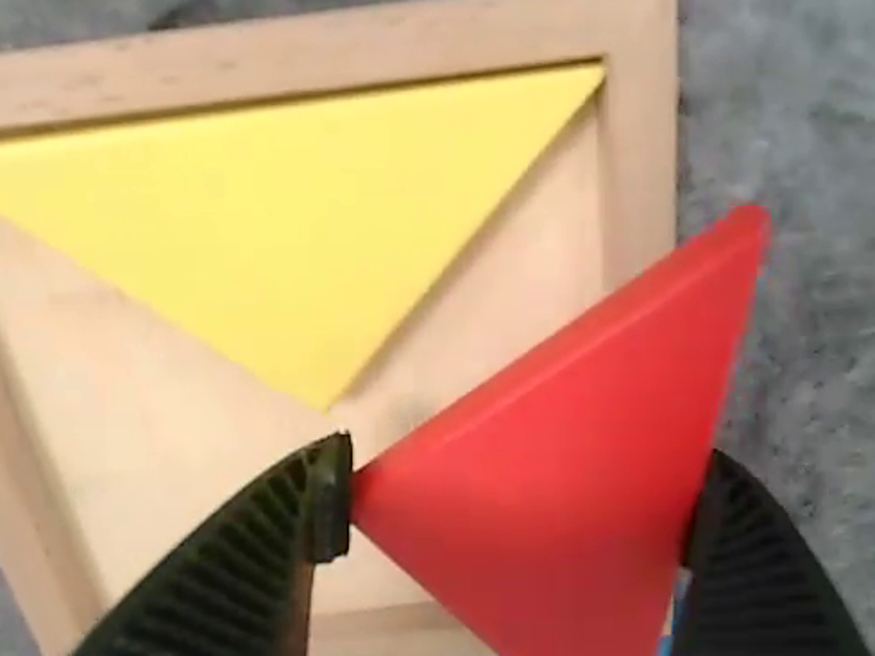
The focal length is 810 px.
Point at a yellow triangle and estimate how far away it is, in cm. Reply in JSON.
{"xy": [283, 227], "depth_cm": 12.9}
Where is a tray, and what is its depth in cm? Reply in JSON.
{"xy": [229, 56], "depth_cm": 11.8}
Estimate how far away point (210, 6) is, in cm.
12.3
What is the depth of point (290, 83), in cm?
12.0
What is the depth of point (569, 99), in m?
0.124
